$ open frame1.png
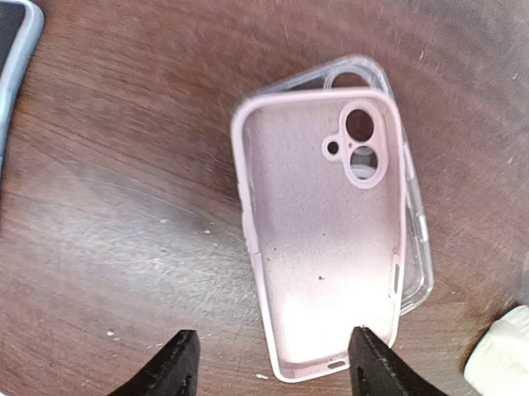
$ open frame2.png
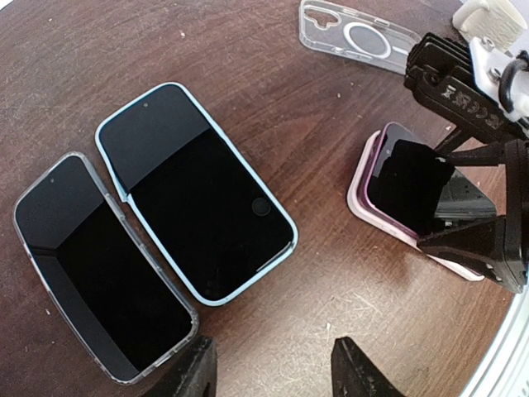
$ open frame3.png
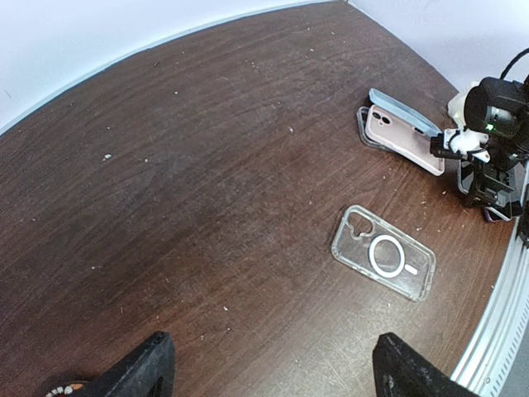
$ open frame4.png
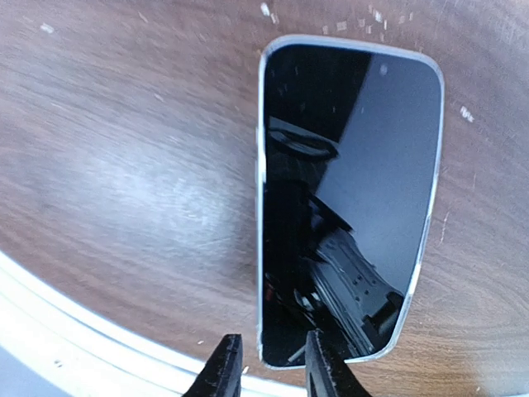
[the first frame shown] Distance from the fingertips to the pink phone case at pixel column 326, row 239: 57 millimeters.
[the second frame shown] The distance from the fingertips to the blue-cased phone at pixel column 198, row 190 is 110 millimeters.
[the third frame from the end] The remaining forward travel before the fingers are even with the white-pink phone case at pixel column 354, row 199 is 111 millimeters.
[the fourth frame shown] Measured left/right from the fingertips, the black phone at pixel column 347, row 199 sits 30 millimeters to the right.
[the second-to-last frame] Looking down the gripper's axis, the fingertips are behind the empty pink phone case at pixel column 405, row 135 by 359 millimeters.
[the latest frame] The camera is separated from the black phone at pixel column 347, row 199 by 112 millimeters.
